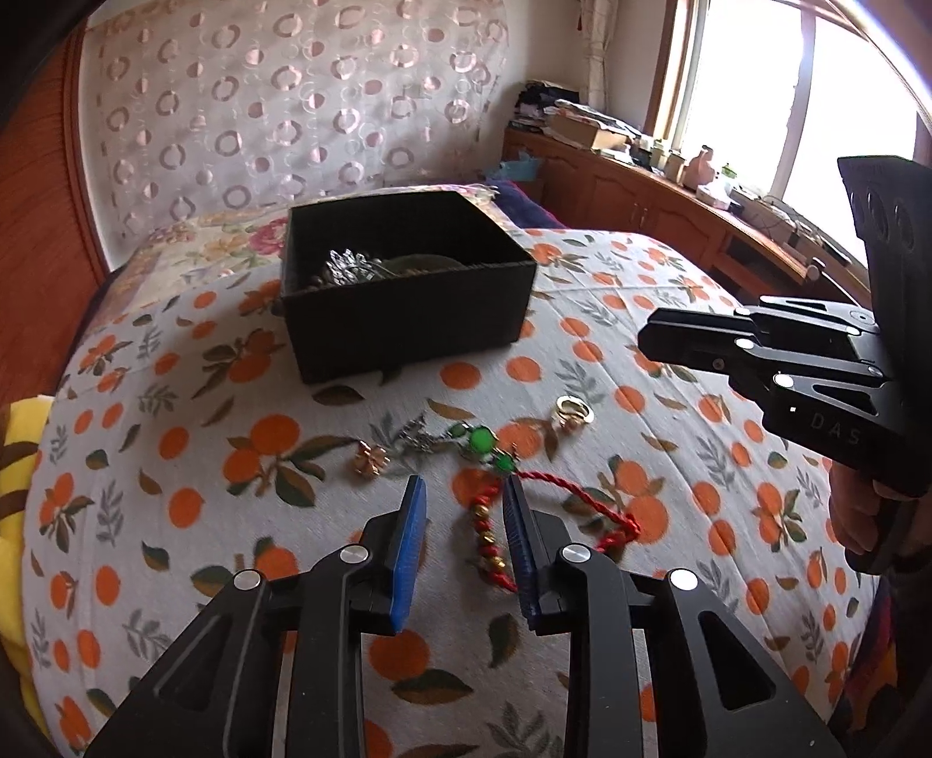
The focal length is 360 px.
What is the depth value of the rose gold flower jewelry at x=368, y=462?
around 147 mm
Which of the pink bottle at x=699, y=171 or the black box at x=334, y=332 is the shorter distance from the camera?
the black box
